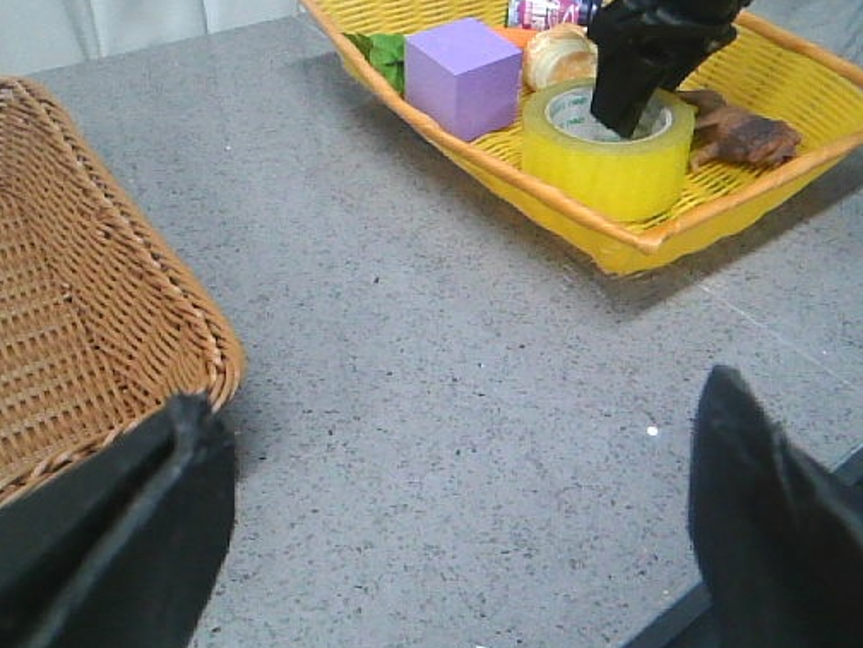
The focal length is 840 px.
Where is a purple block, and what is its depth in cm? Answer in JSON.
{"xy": [464, 67], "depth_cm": 56.7}
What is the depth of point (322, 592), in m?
0.34
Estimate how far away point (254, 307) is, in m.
0.47
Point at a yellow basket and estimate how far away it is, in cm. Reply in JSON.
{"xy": [776, 72], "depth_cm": 63.0}
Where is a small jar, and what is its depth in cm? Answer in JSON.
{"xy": [540, 4], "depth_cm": 69.9}
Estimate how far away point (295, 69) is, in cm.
70.9
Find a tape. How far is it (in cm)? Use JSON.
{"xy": [630, 179], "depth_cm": 51.1}
